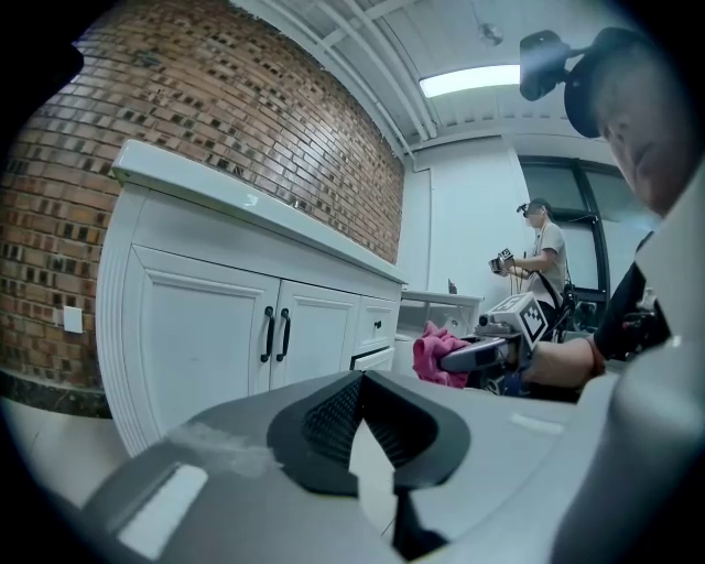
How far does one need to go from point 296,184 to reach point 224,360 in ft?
3.02

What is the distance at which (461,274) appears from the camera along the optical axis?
4.836 ft

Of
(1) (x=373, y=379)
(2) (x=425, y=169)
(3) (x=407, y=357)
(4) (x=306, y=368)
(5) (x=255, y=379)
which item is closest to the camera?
(1) (x=373, y=379)

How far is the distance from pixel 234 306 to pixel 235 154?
771mm

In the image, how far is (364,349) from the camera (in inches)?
24.23

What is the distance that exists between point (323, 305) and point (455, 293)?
45.72 inches

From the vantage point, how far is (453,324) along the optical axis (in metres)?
1.02

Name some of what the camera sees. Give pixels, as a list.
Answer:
- person (540, 259)

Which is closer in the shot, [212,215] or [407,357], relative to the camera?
[212,215]

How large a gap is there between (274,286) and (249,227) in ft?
0.44

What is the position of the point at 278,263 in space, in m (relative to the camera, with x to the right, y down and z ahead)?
(-0.169, -0.043, 0.341)

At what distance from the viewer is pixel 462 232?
1.52 metres

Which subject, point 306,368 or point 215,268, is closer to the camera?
point 215,268

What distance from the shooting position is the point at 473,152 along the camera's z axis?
4.960 ft

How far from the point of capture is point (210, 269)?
238 millimetres

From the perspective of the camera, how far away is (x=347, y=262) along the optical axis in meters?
0.52

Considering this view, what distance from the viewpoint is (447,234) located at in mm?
1599

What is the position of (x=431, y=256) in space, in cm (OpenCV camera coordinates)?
(79.8, -29.1, 166.0)
